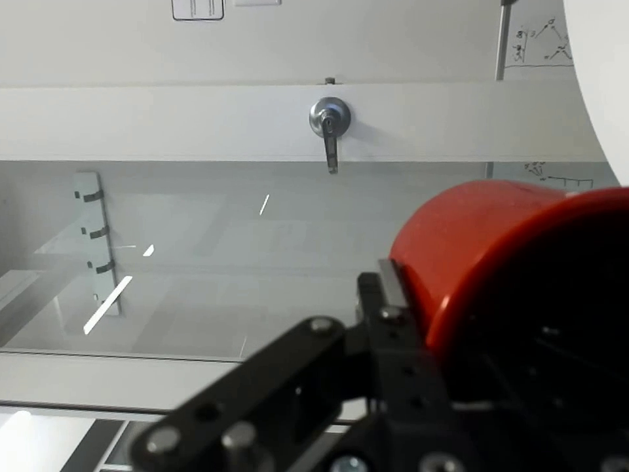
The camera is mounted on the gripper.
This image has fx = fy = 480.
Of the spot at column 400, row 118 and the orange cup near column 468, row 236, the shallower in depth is the orange cup near column 468, row 236.
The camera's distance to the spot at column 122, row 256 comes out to 5.3 ft.
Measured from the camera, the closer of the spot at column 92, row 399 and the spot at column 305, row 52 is the spot at column 305, row 52.
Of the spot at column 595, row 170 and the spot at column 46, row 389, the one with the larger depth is the spot at column 46, row 389.
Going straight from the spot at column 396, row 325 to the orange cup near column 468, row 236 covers 0.1 ft.
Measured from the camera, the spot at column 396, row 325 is 0.4 ft away.
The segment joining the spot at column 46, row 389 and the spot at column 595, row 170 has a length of 6.0 ft.
